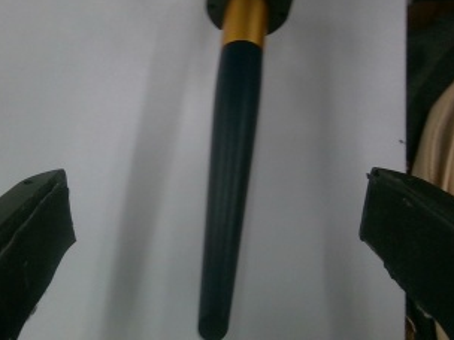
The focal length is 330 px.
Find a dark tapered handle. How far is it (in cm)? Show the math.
Location: (241, 60)
Edges: (210, 188), (245, 191)
Size in pixels = sqrt((245 - 210)^2 + (191 - 188)^2) = 35 px
Actual size: about 1.2 cm
Distance = focal length * actual size / size in pixels = 330 * 1.2 / 35 = 11.3 cm
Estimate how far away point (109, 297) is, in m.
0.14
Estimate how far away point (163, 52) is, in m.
0.17
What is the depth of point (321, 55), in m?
0.18
